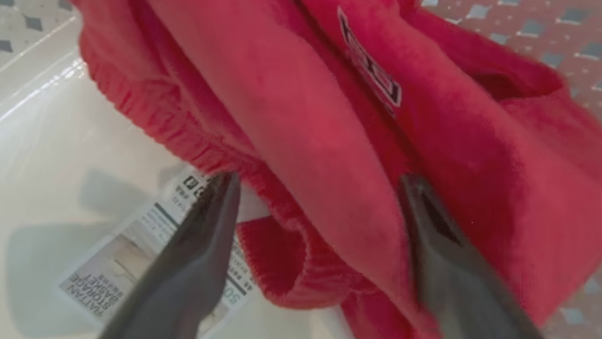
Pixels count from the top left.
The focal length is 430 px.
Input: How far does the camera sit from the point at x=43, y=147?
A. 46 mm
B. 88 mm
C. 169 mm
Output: C.
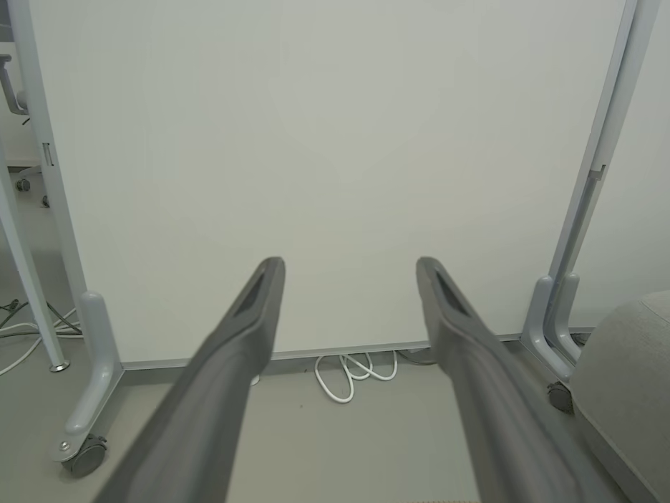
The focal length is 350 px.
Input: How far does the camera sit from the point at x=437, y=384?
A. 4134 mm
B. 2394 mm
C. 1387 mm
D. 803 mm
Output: D.
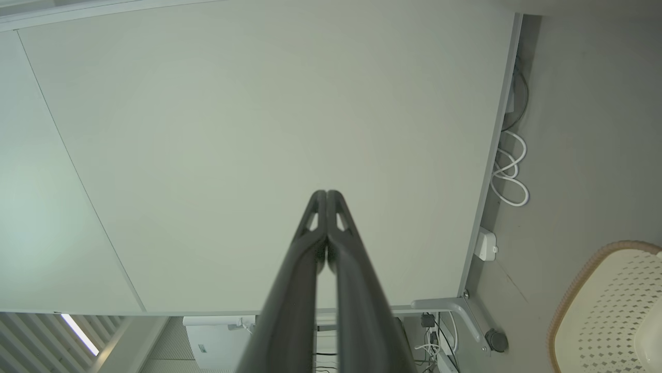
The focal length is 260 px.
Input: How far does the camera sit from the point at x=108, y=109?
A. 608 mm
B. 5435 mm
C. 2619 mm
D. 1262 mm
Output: A.
